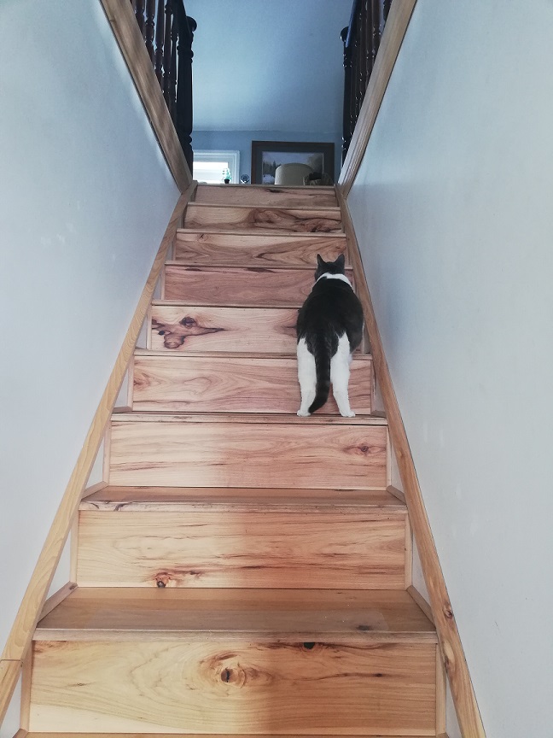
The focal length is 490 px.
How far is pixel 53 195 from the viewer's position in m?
1.04

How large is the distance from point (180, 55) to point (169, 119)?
2.27 feet

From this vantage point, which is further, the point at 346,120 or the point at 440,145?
the point at 346,120

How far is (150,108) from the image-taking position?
1.90 m

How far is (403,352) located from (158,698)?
38.6 inches

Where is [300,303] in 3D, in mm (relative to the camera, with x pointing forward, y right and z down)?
(2000, 99, -265)

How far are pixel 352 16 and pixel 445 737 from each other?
3133 mm

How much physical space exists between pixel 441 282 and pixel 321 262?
88 centimetres

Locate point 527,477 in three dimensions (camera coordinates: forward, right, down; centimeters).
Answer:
(67, 34, 15)

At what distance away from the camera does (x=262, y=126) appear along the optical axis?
16.4 ft

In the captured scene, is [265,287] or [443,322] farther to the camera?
[265,287]

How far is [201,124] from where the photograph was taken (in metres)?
4.95

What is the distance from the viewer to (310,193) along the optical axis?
113 inches

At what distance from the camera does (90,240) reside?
1.27m

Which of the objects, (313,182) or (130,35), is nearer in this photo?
(130,35)

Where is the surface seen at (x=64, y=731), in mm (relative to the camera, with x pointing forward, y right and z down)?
(882, -379, 648)

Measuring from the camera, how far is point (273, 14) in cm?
357

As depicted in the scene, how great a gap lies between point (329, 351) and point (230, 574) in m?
0.69

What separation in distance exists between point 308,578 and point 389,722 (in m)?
0.31

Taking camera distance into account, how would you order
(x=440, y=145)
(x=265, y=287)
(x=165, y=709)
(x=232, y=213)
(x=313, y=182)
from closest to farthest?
(x=165, y=709)
(x=440, y=145)
(x=265, y=287)
(x=232, y=213)
(x=313, y=182)

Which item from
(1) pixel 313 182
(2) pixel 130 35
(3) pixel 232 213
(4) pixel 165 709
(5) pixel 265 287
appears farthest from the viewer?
(1) pixel 313 182

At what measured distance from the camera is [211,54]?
12.9ft

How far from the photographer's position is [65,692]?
895 mm
